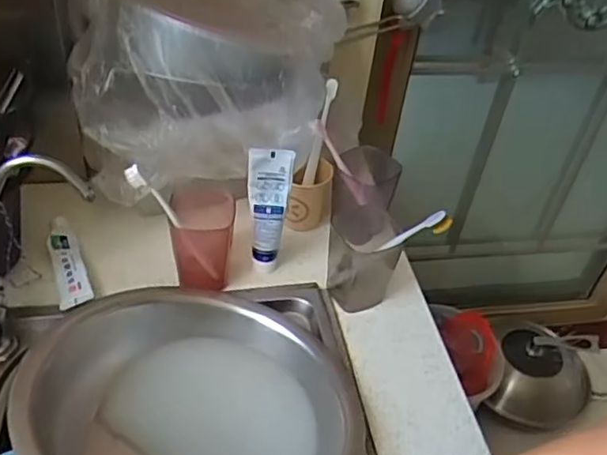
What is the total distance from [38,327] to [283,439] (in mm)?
292

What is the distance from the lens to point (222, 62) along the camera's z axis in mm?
673

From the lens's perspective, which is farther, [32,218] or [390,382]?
[32,218]

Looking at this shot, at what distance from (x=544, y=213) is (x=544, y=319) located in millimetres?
429

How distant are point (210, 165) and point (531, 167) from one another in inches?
39.82

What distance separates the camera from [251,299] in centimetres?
70.8

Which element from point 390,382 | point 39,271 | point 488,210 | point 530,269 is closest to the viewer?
point 390,382

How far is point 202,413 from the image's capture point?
0.627m

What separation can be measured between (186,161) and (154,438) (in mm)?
311

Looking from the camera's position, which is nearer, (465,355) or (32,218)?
(32,218)

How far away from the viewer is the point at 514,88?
51.83 inches

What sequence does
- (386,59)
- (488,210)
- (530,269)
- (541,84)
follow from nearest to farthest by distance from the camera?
(386,59) < (541,84) < (488,210) < (530,269)

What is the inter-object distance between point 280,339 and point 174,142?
0.256 meters

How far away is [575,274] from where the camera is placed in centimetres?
182.0

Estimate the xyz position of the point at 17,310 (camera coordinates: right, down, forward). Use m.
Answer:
(-0.316, 0.091, 0.670)

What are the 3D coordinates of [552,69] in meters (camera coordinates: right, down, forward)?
(0.525, -0.334, 1.304)

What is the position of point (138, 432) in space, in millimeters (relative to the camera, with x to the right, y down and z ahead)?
(-163, 202, 600)

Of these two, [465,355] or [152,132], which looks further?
[465,355]

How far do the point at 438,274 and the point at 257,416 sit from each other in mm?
1145

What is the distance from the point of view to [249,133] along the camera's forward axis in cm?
73.8

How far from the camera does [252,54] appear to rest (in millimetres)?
657

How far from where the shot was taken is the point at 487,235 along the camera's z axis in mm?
1641

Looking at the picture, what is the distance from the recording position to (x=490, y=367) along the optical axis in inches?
56.33
